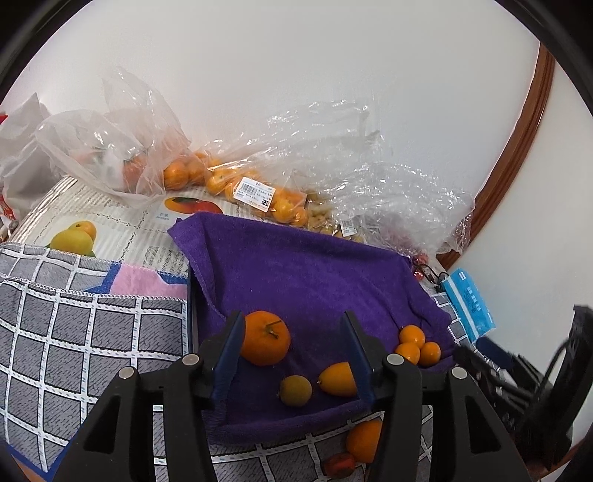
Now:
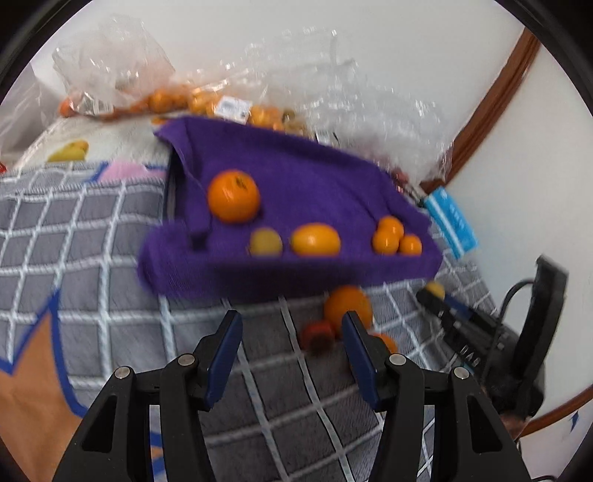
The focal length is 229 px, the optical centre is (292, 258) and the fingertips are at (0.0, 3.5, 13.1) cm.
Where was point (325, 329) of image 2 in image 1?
[348, 463]
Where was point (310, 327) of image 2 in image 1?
[334, 462]
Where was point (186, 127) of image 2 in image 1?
[204, 230]
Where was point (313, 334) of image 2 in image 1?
[337, 468]
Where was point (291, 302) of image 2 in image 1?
[317, 438]
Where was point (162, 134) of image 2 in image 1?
[178, 243]
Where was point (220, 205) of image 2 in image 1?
[249, 352]
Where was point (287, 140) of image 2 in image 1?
[312, 239]
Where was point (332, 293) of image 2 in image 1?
[356, 424]
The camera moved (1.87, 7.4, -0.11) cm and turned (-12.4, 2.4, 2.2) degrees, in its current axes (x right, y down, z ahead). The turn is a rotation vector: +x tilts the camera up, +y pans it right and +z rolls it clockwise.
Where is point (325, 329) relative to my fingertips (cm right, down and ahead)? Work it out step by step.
Same point in image 1: (348, 463)
Lens distortion: too large to triangulate
Depth ≈ 14.5 cm
Right of the camera ≈ 2.1 cm
Down from the camera ≈ 4.7 cm
From the fingertips = (right, down, depth) − fingertips = (2.1, 4.7, 14.5) − (0.0, 3.5, 13.1) = (2.1, 1.2, 1.4) cm
Between the fingers? maybe
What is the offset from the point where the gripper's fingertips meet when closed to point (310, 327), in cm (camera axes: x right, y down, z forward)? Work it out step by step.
Same point in image 1: (334, 462)
Lens distortion: too large to triangulate
Depth ≈ 14.5 cm
Right of the camera ≈ 1.1 cm
Down from the camera ≈ 4.6 cm
From the fingertips = (right, down, depth) − fingertips = (1.1, 4.6, 14.5) − (0.0, 3.5, 13.1) = (1.1, 1.1, 1.4) cm
Between the fingers? maybe
